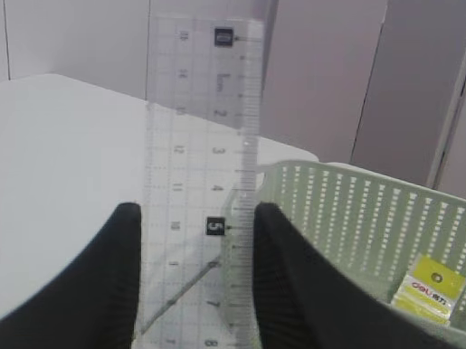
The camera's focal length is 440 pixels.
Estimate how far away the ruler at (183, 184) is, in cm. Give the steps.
Physical size ~ 2.9 cm
Opposite edges: (145, 182), (255, 188)
Size in pixels = sqrt((255 - 145)**2 + (188 - 182)**2) = 110 px
Depth = focal length * physical size / size in pixels = 440 * 2.9 / 110 = 11.6 cm
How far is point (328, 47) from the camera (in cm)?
166.8
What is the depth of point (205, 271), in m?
0.116
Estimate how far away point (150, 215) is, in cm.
11.6
